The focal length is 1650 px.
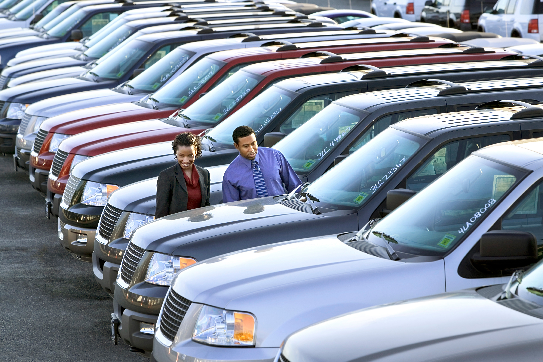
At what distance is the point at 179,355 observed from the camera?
28.3ft

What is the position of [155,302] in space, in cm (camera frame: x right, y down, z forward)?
(-76, 80, 1083)

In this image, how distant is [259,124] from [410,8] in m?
40.4

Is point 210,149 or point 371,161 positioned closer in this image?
point 371,161

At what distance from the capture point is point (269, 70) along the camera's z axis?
60.2ft

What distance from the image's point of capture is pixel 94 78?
2705cm

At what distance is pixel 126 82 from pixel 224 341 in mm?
16523

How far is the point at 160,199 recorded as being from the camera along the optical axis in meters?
13.2

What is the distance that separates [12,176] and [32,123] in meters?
3.07

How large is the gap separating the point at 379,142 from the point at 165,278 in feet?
6.58

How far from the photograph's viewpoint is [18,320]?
14055mm

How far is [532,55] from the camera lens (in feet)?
75.7

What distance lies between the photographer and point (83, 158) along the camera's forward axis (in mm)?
18859

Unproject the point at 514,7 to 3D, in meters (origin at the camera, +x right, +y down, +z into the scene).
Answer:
(6.22, -4.43, 42.16)

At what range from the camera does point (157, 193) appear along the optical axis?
43.7ft

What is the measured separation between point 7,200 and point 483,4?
2872 centimetres

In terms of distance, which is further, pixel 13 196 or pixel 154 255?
pixel 13 196

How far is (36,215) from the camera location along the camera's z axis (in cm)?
2195

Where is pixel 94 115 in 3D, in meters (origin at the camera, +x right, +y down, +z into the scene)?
(-2.36, -0.87, 21.91)

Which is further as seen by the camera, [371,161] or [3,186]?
[3,186]

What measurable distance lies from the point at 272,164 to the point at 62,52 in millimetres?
22845

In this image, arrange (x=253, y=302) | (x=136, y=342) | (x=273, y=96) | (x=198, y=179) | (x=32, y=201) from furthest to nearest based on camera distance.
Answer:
1. (x=32, y=201)
2. (x=273, y=96)
3. (x=198, y=179)
4. (x=136, y=342)
5. (x=253, y=302)

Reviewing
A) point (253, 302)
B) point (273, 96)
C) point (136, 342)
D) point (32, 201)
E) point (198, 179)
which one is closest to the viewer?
point (253, 302)
